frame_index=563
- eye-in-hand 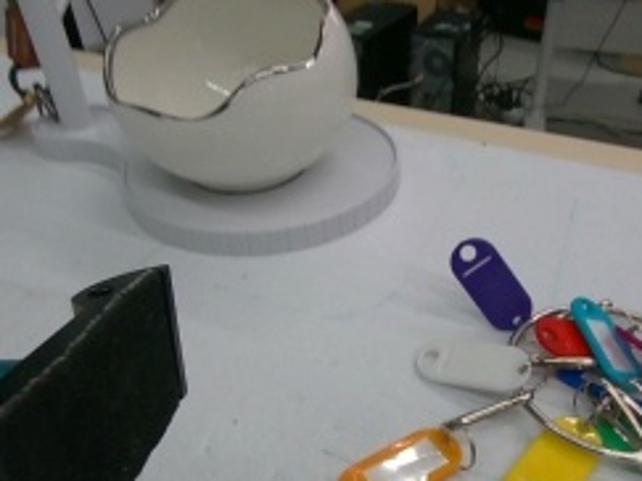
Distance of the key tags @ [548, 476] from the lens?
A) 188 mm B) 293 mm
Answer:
A)
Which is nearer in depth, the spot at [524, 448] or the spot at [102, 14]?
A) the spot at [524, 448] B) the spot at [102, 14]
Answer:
A)
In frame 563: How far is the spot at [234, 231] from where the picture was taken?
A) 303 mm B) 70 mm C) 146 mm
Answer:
A)
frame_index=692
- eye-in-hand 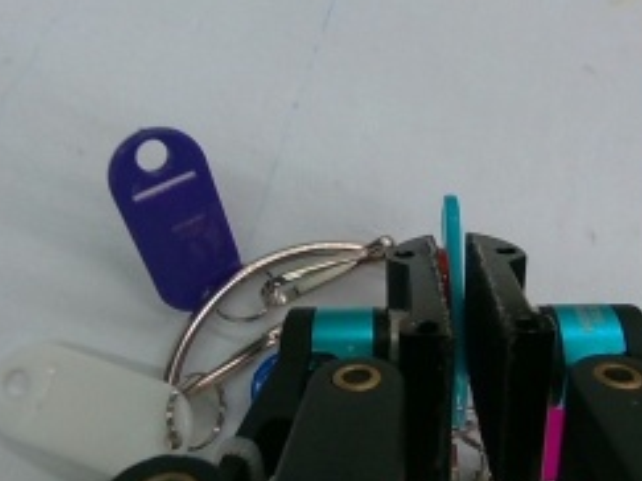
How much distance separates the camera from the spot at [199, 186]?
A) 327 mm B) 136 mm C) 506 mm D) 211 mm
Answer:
B)
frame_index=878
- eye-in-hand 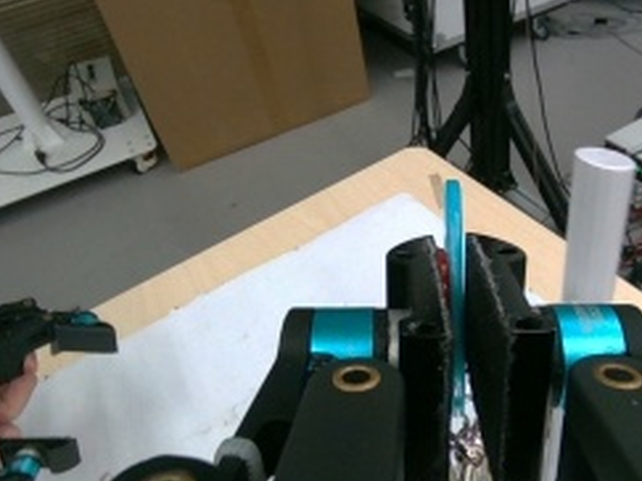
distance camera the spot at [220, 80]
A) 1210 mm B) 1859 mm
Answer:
B)
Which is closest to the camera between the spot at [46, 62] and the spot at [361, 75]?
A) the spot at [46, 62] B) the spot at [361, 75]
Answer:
B)
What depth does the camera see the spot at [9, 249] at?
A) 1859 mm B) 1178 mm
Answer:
A)
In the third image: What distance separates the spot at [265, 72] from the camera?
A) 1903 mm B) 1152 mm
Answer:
A)
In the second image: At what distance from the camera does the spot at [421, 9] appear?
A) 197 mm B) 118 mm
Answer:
A)
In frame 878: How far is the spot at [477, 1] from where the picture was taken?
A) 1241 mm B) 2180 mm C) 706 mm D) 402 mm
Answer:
A)
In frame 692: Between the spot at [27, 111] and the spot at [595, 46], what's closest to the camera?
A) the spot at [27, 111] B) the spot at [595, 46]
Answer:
A)
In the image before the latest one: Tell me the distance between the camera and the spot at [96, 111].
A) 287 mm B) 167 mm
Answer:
B)
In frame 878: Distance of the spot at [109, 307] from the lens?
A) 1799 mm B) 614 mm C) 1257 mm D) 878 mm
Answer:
B)
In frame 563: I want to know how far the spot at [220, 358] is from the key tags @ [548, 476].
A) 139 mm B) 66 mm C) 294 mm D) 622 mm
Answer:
A)
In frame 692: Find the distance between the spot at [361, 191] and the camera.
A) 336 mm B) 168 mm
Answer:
B)
